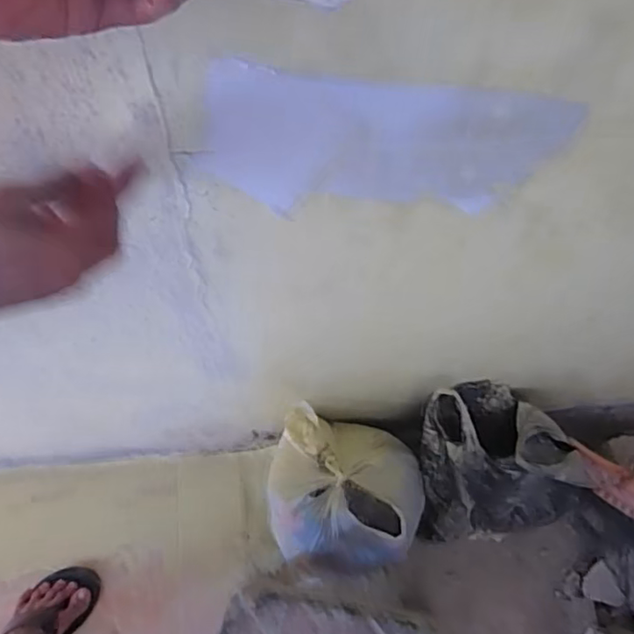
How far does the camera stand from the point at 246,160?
0.489 m

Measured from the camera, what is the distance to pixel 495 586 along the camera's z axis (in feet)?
3.373

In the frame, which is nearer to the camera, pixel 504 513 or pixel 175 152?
pixel 175 152

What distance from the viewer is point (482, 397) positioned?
39.23 inches

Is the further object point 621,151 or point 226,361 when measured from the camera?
point 226,361

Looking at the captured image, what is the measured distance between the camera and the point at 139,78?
0.412 m

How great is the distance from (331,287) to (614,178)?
0.964ft

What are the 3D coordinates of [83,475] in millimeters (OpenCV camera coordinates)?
(-468, 318, 1134)

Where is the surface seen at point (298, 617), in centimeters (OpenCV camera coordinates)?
(-2.1, 31.5, 59.2)

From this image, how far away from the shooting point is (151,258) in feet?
1.938

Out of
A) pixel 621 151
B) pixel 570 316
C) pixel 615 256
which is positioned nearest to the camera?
pixel 621 151

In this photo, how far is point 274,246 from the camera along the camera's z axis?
59.1 centimetres

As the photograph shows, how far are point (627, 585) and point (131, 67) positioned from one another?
3.719 feet

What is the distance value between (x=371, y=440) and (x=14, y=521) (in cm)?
71.3

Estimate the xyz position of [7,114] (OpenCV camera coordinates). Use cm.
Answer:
(-22.5, -14.5, 42.6)

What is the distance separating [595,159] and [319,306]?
318 millimetres

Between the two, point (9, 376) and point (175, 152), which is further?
point (9, 376)

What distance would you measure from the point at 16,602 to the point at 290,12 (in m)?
1.089

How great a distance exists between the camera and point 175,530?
3.585 feet

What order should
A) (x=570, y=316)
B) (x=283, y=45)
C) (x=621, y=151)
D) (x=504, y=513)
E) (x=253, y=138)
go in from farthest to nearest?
(x=504, y=513)
(x=570, y=316)
(x=621, y=151)
(x=253, y=138)
(x=283, y=45)

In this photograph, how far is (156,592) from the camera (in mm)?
1032

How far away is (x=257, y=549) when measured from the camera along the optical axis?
106.4cm

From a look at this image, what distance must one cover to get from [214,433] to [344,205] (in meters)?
0.634
